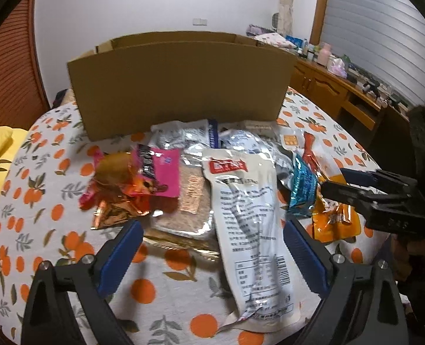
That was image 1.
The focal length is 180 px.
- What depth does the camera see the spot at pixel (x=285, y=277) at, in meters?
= 0.112
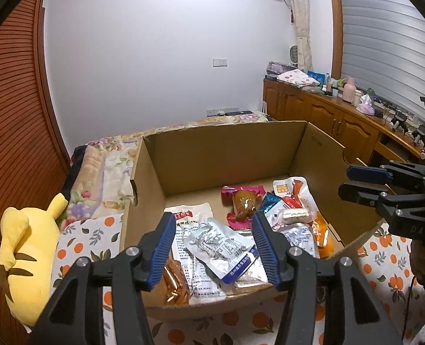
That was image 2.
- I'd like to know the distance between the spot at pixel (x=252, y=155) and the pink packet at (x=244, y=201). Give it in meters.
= 0.093
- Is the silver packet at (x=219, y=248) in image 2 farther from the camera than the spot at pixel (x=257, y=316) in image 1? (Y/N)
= Y
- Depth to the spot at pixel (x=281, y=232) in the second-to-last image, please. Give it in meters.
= 0.145
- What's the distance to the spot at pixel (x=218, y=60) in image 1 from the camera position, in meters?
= 0.182
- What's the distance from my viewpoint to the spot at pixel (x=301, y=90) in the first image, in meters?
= 1.306
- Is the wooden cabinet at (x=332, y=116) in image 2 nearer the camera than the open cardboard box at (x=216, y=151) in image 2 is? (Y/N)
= N
